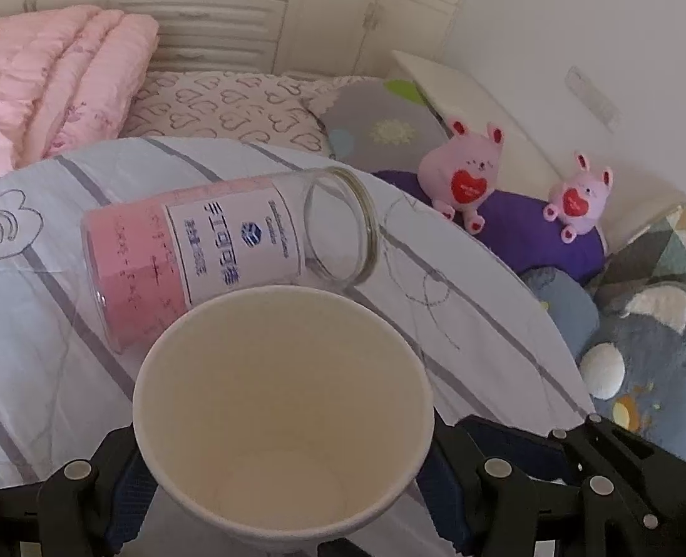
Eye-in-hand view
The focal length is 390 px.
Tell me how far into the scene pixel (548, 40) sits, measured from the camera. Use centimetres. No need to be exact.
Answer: 103 cm.
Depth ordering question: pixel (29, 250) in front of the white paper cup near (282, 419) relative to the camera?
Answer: No.
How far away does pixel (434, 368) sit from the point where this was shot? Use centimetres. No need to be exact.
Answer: 21 cm.
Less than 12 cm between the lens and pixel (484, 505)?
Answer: Yes.
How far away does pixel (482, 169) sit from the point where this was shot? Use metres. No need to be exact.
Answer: 0.49 m.
